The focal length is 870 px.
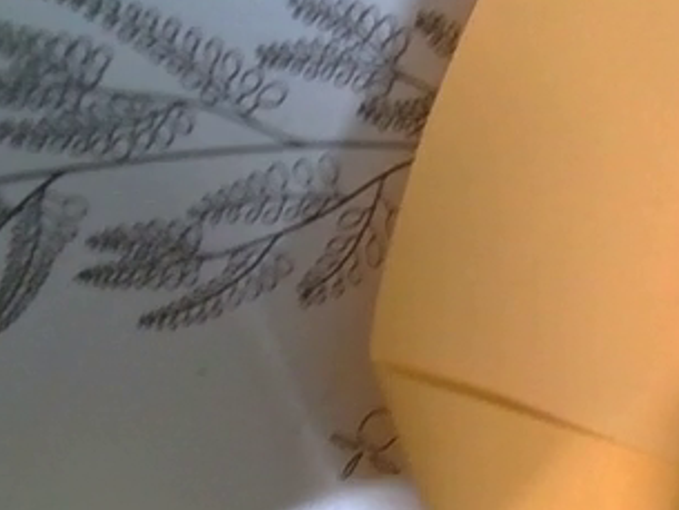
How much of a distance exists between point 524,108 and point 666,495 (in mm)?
66

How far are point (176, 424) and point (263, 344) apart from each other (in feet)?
0.04

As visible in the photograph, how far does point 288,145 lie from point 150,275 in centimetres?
2.1

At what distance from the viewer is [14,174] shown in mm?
88

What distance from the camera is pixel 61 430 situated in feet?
0.31

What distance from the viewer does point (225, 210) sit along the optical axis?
0.10m

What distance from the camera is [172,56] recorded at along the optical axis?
0.306ft

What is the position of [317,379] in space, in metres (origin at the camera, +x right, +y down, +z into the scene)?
(-0.003, 0.015, 0.105)

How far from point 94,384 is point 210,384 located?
0.01 m

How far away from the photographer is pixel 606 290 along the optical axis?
117 millimetres

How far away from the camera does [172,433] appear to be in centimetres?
9.9

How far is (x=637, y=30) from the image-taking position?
0.11m

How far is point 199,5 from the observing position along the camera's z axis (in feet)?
0.31

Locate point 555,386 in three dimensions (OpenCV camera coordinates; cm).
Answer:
(3.0, 1.8, 11.7)

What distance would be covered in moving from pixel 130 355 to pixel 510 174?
0.05 metres

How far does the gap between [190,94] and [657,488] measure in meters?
0.09

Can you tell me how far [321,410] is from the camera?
0.11 m

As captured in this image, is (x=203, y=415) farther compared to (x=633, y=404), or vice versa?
(x=633, y=404)

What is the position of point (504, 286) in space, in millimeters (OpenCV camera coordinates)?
(22, 4, 112)
